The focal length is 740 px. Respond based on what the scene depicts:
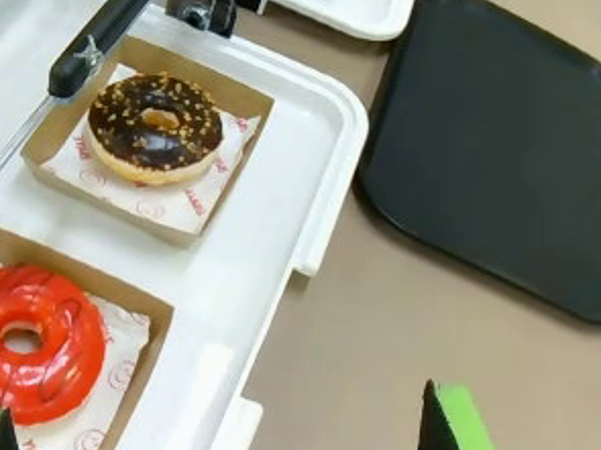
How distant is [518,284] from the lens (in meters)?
0.551

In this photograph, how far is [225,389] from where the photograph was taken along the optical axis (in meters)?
0.430

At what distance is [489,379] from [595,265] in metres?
0.166

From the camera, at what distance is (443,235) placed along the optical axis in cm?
56.0

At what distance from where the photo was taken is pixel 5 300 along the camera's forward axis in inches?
15.21

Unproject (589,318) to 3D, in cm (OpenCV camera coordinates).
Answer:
(23.1, 7.4, 55.4)

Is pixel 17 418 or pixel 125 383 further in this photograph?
pixel 125 383

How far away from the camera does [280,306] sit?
48.4 centimetres

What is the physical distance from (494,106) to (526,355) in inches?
9.80

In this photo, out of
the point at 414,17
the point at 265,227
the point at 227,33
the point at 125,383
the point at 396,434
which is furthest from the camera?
the point at 414,17

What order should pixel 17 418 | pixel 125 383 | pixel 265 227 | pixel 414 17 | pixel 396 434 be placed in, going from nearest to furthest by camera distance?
1. pixel 17 418
2. pixel 125 383
3. pixel 396 434
4. pixel 265 227
5. pixel 414 17

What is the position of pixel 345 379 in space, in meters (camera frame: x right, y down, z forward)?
(0.030, 0.099, 0.468)

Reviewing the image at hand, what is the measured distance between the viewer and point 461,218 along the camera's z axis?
22.69 inches

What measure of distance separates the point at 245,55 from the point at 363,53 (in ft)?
0.418

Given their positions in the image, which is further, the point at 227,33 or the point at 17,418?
the point at 227,33

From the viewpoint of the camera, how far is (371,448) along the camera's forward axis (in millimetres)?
447

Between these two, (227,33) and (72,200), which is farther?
(227,33)

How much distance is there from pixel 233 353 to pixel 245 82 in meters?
0.232

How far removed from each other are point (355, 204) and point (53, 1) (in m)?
0.278

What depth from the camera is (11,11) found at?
0.343 m

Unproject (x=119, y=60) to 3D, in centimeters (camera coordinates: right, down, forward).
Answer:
(-13.5, -12.6, 53.8)

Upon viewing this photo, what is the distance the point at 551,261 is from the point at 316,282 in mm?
208

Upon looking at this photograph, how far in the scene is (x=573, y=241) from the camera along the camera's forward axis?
601mm
